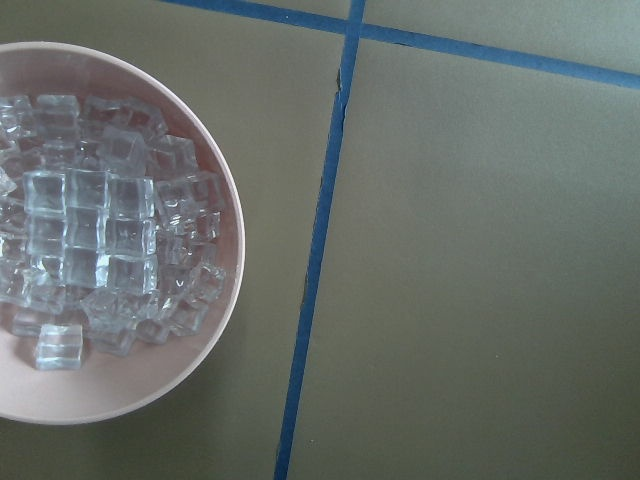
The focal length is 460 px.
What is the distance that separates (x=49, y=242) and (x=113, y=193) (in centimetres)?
5.0

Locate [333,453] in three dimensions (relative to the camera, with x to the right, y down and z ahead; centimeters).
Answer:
(0.9, 16.8, 36.1)

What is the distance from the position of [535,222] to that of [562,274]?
0.152 feet

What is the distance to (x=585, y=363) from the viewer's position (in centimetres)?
36.4

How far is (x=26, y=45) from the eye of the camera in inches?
9.01

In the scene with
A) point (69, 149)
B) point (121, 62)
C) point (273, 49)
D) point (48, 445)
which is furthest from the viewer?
point (48, 445)

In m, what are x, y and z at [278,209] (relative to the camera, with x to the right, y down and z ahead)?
(-0.031, -0.021, 0.339)

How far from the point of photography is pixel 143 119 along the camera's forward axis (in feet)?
0.924

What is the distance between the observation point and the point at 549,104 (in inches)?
13.38

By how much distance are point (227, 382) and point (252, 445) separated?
0.054 m

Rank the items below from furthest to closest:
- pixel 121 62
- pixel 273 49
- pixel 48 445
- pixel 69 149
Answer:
1. pixel 48 445
2. pixel 273 49
3. pixel 69 149
4. pixel 121 62

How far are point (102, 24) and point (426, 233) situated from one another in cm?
27.3

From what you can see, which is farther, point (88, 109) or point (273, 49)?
point (273, 49)

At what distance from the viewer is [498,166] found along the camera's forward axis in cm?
34.3

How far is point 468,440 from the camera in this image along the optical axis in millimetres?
366

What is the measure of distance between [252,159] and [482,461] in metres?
0.297

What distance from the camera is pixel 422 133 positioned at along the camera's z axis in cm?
33.8

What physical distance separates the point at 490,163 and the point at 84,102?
278mm

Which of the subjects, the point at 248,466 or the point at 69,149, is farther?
the point at 248,466

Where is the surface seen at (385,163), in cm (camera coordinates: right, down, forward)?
(4.7, -5.5, 33.9)

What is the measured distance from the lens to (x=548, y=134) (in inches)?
13.47

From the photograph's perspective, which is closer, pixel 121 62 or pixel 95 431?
pixel 121 62

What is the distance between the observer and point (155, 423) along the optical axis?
1.153ft
